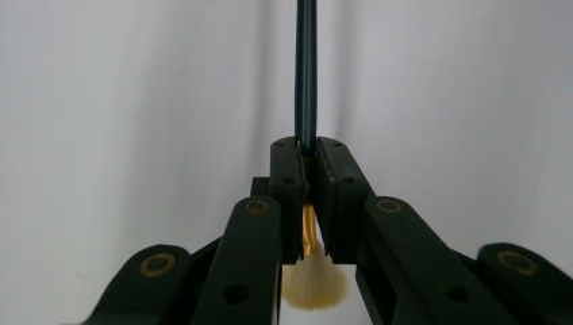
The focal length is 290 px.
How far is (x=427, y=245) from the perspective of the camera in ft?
0.200

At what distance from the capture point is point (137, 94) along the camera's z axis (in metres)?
0.155

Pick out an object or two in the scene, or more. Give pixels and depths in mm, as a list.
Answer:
- brush (306, 87): 96 mm

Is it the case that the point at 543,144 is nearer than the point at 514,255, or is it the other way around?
the point at 514,255

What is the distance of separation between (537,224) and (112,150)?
233mm

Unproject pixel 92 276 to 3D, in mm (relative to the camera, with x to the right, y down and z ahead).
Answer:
(-109, 64, 163)

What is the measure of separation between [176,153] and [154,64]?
0.048 metres

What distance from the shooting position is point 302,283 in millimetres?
97

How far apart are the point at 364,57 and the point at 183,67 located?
95 mm

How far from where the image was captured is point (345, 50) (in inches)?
6.00

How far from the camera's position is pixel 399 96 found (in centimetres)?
15.4

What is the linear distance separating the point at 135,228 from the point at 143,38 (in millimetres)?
102

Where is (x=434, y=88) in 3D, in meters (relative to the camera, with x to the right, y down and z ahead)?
(0.078, -0.039, 0.153)

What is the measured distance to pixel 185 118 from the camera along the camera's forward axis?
15.6 cm

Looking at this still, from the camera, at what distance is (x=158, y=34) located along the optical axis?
0.153 metres

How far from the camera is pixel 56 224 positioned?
16.1 cm

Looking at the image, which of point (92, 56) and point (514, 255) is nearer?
point (514, 255)
